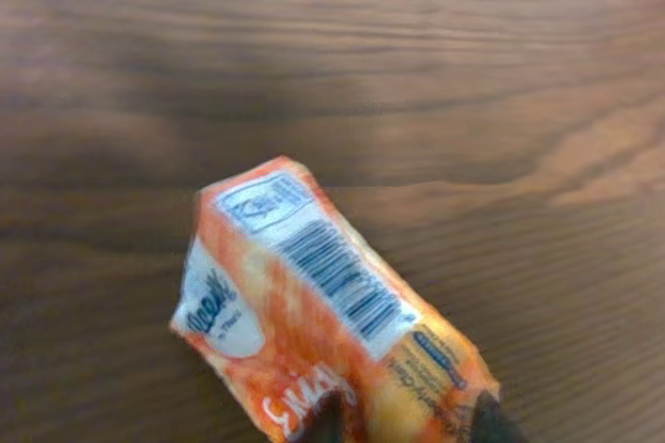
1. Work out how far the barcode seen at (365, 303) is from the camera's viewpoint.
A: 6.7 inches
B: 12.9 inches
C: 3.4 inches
C
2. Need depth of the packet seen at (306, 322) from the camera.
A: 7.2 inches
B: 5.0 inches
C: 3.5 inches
C
